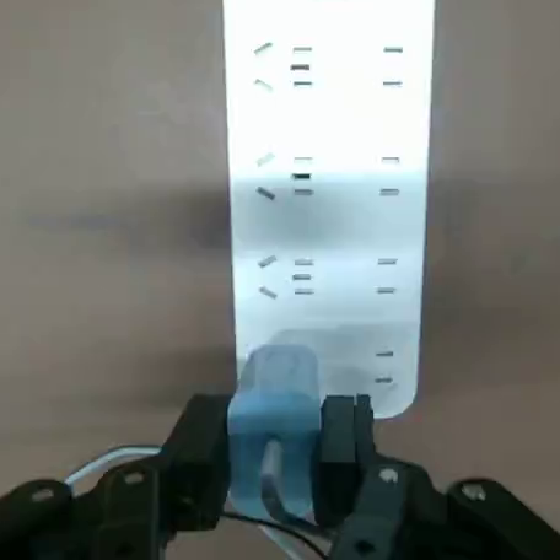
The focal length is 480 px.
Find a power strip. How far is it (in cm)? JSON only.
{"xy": [330, 190], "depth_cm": 19.3}
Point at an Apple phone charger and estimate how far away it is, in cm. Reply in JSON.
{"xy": [275, 386], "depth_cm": 13.1}
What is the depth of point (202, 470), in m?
0.107
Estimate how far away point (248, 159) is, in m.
0.190
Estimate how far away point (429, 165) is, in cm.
21.0
